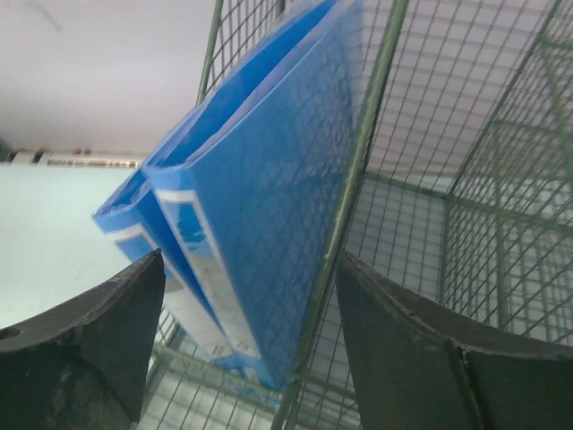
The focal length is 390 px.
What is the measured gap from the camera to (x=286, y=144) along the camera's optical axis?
0.171 metres

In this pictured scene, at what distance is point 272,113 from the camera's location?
0.516ft

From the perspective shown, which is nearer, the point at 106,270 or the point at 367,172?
the point at 106,270

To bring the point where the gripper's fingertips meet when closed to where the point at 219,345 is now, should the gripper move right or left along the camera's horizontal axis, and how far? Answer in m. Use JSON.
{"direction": "left", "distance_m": 0.020}

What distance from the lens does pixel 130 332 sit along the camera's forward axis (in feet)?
0.338

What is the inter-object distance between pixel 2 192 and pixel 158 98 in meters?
0.182

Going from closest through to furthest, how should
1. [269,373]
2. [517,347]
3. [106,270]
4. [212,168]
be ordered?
[517,347]
[212,168]
[269,373]
[106,270]

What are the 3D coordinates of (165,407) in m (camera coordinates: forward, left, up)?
(0.233, 0.075, -0.119)

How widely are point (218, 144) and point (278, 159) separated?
44 mm

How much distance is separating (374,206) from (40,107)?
0.382 metres

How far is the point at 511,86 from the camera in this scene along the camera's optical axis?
11.09 inches

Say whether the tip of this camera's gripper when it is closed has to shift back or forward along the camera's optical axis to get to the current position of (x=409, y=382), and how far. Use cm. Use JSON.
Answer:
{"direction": "back", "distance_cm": 6.6}

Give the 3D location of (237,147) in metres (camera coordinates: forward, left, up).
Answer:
(0.138, 0.018, 0.024)

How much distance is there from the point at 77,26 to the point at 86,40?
0.048 ft

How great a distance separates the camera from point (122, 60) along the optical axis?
0.380m

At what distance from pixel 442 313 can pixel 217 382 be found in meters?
0.191

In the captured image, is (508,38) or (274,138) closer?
(274,138)

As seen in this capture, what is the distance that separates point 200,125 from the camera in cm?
15.6

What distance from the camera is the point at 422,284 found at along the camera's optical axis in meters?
0.308

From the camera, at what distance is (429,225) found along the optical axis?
0.350 metres

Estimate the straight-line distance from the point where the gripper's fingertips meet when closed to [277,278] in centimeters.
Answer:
3.8

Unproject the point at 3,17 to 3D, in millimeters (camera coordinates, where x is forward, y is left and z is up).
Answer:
(346, 272, 190)

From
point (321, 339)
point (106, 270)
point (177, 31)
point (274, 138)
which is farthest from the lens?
point (177, 31)

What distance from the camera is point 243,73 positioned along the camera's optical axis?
188 mm

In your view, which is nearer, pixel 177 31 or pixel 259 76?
pixel 259 76

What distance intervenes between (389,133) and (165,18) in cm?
24.7

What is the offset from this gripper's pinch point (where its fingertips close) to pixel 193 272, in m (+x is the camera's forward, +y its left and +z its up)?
(0.014, 0.025, -0.008)
